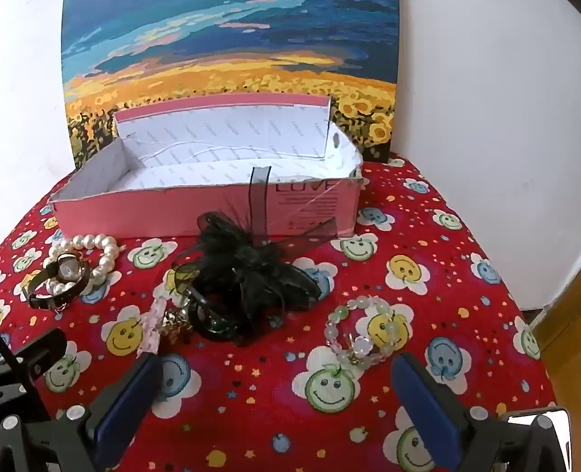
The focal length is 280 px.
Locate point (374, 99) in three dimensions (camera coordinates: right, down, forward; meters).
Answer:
(0.112, -0.187, 0.330)

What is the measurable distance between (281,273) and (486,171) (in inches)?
19.68

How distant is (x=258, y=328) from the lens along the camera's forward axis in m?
0.152

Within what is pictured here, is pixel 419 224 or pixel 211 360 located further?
pixel 419 224

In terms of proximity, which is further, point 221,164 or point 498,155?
point 498,155

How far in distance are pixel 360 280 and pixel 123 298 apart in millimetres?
167

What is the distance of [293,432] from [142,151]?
36.5 centimetres

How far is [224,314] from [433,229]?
20.6 centimetres

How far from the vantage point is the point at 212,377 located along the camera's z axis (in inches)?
4.95

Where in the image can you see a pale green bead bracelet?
(361, 328)

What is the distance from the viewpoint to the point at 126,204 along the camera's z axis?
0.188m

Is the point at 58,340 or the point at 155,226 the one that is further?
the point at 155,226

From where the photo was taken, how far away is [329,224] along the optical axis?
0.704ft

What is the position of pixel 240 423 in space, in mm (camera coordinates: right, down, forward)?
(-23, 86, 106)

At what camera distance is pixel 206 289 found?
0.144m

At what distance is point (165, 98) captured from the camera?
1.046 ft

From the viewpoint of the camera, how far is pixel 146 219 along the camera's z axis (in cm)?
20.0

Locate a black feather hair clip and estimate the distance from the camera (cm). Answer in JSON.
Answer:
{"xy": [248, 278], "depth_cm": 14.1}

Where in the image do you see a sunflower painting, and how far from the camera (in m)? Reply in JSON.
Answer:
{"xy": [230, 53], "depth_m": 0.295}

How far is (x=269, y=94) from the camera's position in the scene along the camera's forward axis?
0.290 meters
